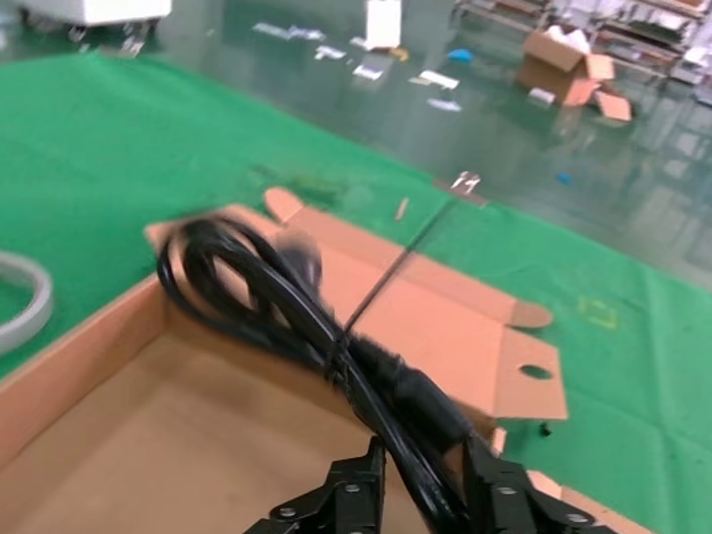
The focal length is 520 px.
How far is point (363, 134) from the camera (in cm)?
284.5
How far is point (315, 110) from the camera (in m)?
2.94
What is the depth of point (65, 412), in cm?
30.1
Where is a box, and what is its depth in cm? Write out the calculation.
Location: (555, 67)
Opposite edges: (524, 58), (597, 86)
Size in pixels = √((597 − 524)² + (86 − 58)²) = 78 px
True size ≈ 60.6 cm
Depth = focal length × true size ÷ size in pixels = 520 × 60.6 ÷ 78 = 404.0 cm
